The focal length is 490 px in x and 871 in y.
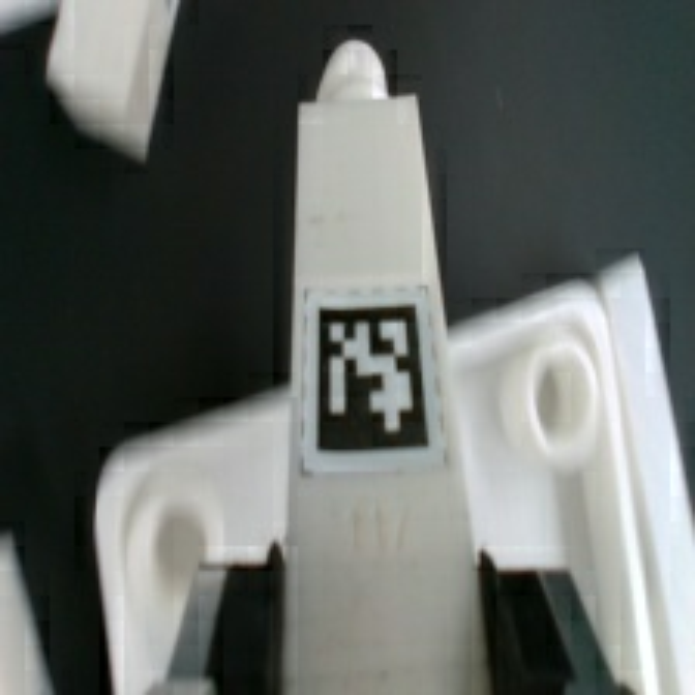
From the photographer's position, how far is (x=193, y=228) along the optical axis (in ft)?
0.72

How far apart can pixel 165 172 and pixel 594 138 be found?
0.688 feet

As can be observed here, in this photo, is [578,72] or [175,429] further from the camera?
[578,72]

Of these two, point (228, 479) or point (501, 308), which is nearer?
point (228, 479)

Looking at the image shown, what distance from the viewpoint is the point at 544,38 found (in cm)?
25.1

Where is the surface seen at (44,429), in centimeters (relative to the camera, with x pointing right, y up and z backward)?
(-12.8, -2.1, -20.4)

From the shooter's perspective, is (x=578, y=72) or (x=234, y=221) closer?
(x=234, y=221)

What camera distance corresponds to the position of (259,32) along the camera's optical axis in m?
0.23

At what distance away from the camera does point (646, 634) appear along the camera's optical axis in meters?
0.21

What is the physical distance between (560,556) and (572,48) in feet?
0.47

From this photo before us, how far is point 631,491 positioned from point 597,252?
0.07 metres

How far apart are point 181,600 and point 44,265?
99 mm

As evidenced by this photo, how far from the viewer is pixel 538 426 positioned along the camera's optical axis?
211mm

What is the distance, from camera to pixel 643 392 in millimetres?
220

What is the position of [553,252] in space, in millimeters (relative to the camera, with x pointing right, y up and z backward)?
(100, 25, -244)

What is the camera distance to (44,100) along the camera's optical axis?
0.698ft

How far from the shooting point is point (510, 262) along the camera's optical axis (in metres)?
0.24

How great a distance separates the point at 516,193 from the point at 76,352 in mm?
206

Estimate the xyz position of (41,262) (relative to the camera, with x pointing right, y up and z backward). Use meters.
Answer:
(-0.131, 0.019, -0.208)

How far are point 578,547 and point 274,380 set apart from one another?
0.498 ft

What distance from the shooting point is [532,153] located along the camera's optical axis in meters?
0.25
